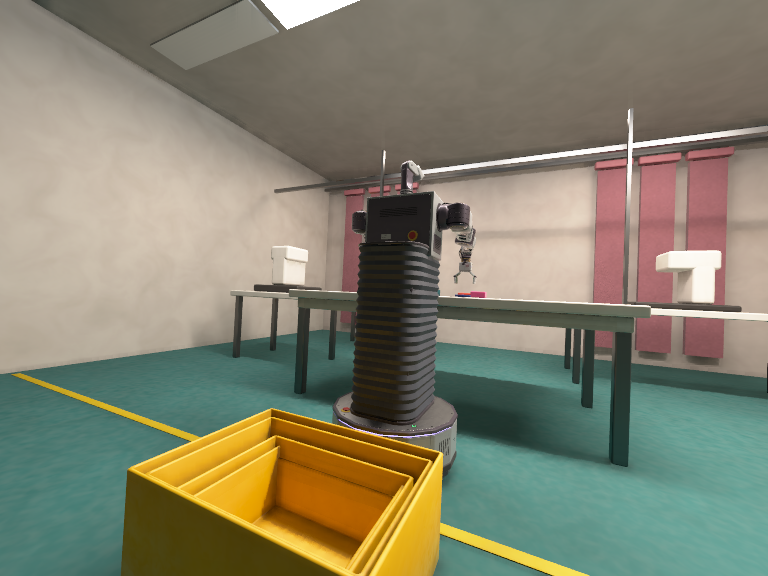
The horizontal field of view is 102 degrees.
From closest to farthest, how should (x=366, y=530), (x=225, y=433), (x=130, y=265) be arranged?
(x=366, y=530) → (x=225, y=433) → (x=130, y=265)

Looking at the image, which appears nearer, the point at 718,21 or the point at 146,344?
the point at 718,21

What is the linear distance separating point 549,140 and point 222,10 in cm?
418.9

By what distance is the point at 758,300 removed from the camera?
12.589 feet

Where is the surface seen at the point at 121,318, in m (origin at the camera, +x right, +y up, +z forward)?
(-2.760, -0.321, 3.278)

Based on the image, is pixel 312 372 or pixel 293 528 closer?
pixel 293 528

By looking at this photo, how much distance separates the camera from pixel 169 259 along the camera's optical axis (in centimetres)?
369.5

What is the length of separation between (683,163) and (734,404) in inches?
127.76

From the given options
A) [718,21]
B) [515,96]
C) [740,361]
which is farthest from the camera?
[740,361]

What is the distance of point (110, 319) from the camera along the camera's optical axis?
3.191 metres

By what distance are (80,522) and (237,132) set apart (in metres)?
4.716

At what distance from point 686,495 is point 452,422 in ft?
3.405

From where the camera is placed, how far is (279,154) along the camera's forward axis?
206.34 inches

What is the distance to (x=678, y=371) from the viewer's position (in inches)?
154.10

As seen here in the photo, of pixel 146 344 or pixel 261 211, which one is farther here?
pixel 261 211

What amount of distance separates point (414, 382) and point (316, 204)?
549.2 centimetres

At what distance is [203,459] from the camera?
95.0cm

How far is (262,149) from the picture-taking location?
4.908m

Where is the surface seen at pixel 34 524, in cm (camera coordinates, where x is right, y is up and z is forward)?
(-112.8, -76.3, 100.6)

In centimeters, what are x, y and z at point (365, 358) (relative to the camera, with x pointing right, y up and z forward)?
(-8.0, -30.5, 135.0)

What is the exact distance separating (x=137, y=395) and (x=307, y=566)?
2313 mm

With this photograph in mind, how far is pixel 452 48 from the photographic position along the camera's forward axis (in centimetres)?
291.5

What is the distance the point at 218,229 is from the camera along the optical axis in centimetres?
426.3
